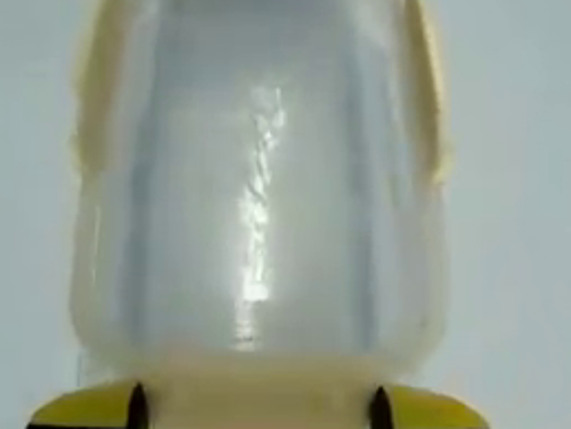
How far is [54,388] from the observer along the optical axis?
183 millimetres

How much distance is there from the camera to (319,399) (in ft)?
0.40

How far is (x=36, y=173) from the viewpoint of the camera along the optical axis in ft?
0.70

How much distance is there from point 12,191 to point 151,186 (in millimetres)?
80

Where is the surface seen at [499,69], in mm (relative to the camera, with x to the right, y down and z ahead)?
(133, -87, 259)

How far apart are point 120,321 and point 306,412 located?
101mm

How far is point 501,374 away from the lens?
203mm

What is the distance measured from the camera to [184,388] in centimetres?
11.8

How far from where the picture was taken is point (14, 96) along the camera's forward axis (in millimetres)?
224

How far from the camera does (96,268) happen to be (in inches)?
7.63

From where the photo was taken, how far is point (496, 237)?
225mm

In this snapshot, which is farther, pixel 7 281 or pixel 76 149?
pixel 76 149

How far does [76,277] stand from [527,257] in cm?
22.3

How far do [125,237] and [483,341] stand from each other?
173 millimetres

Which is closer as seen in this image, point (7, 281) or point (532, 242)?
point (7, 281)

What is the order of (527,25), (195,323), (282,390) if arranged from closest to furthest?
(282,390) < (195,323) < (527,25)

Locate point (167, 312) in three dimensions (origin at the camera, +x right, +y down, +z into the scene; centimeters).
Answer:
(-4.8, 4.1, 18.8)

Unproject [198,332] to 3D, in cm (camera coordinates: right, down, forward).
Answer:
(-3.5, 4.9, 18.6)

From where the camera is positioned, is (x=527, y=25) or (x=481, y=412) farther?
(x=527, y=25)

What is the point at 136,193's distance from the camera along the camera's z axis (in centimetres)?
19.7

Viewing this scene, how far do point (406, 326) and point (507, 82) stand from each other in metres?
0.16

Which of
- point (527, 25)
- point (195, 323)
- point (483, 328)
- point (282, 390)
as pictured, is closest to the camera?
point (282, 390)

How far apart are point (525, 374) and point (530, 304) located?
1.43 inches
